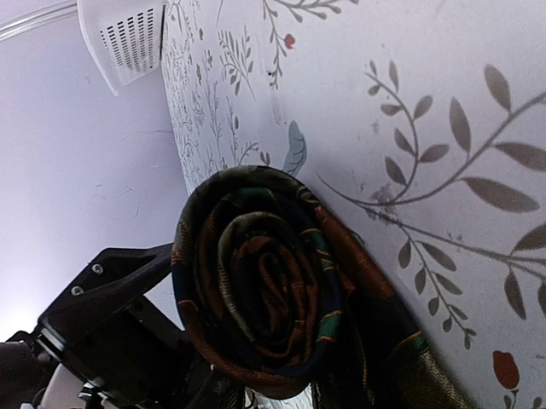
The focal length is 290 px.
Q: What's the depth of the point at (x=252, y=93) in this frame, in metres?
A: 0.118 metres
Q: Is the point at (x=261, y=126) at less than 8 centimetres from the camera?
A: No
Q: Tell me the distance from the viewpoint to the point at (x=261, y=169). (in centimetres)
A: 9.5 centimetres
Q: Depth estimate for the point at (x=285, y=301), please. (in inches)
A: 3.3 inches
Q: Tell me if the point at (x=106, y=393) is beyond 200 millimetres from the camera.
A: No
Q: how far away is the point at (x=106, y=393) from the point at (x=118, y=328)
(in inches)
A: 1.5 inches
